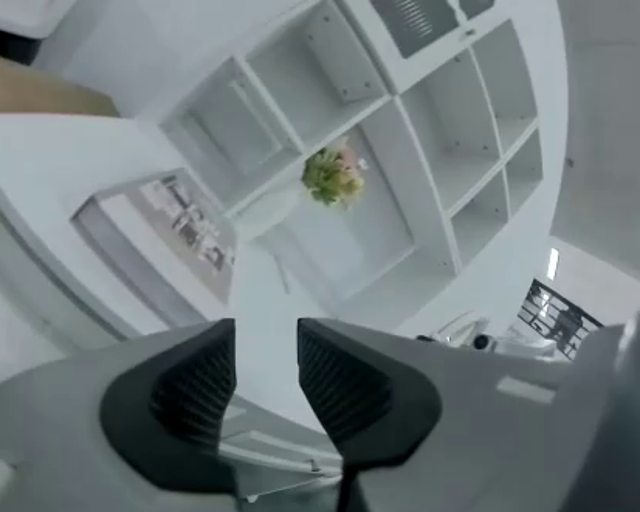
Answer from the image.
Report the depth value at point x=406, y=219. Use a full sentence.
The z-distance from the camera to point x=406, y=219 is 980 mm.

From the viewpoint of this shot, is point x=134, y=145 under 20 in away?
Yep.

